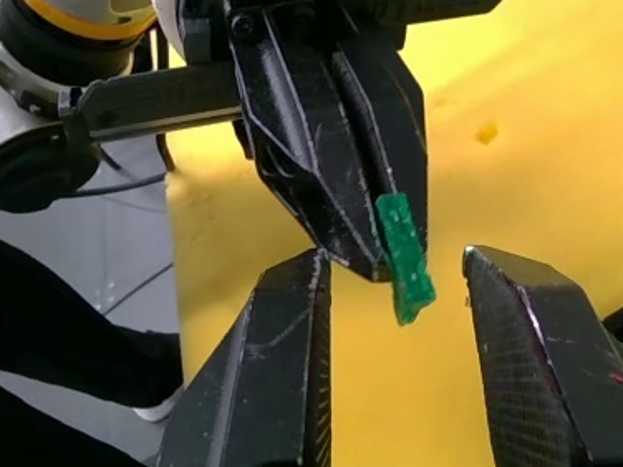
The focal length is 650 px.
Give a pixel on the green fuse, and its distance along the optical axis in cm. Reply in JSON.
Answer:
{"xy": [403, 264], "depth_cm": 9.8}

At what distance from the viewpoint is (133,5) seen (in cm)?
26.1

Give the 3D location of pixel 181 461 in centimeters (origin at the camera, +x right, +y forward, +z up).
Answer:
(-1.2, 6.1, -2.1)

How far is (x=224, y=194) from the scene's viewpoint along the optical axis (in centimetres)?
38.1

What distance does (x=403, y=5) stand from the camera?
165 millimetres

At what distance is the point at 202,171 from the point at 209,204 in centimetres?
2.9

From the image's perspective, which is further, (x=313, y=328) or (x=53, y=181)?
(x=53, y=181)

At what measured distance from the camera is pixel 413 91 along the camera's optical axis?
0.13m

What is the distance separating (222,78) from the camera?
0.17 meters

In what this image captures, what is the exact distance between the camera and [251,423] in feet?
0.20

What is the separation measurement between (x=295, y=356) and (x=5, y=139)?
0.915 ft

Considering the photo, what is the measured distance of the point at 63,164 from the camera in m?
0.32

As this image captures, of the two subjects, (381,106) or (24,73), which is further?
(24,73)

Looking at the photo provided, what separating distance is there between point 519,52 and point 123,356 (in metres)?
0.91

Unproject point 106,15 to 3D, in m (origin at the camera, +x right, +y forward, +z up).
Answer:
(-0.083, 0.264, 0.088)

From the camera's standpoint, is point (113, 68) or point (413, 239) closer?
point (413, 239)

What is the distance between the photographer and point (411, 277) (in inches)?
3.81

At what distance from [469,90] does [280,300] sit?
269 mm
